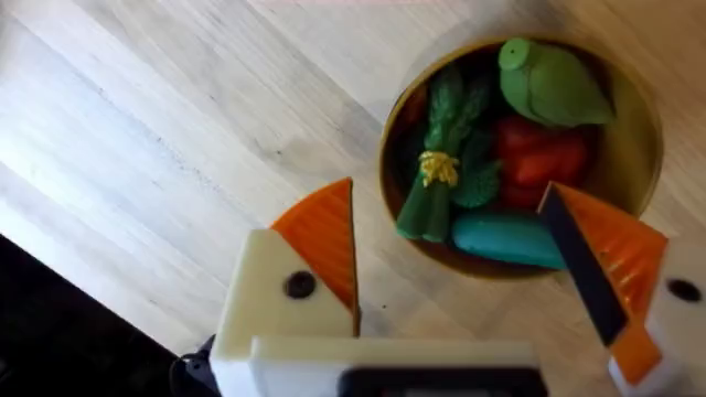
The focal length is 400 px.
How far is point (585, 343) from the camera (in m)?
0.347
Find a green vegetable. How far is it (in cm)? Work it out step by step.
Pixel: (501, 236)
Edges: (506, 261), (513, 213)
Size in the image = sqrt((513 - 506)**2 + (261 - 213)**2) = 49 px
Real size ~ 2.9 cm
Distance = focal length * real size / size in the image = 400 * 2.9 / 49 = 23.7 cm
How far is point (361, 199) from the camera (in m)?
0.340
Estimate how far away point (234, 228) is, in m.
0.371
